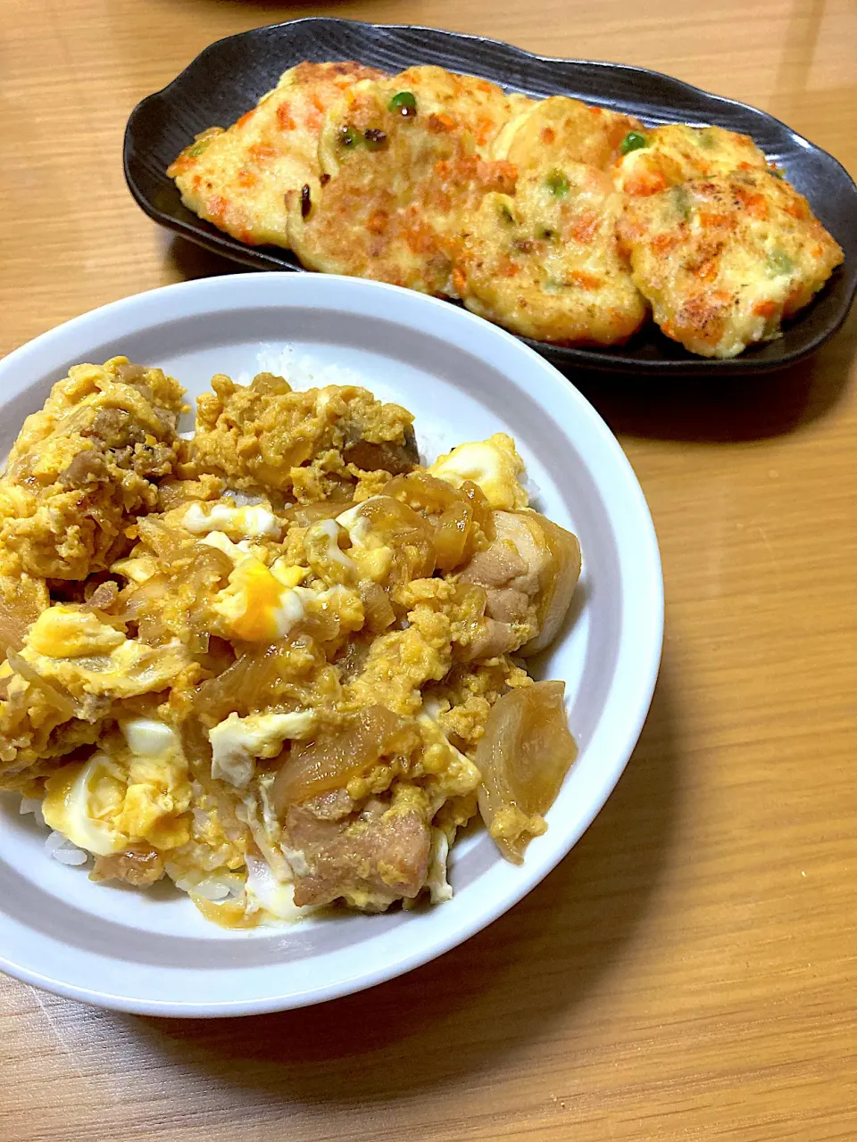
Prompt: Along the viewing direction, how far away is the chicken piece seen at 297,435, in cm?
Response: It's roughly 31.8 centimetres from the lens.

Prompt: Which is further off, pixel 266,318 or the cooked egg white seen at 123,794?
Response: It would be pixel 266,318.

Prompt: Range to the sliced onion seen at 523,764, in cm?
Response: 27.9 centimetres, roughly.

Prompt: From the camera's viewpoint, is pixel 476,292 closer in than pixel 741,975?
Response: No.

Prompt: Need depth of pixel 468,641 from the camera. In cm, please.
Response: Somewhere near 28.5 centimetres.

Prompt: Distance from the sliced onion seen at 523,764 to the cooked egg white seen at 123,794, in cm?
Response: I get 10.0 centimetres.

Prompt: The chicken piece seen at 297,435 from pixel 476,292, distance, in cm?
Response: The distance is about 10.6 centimetres.

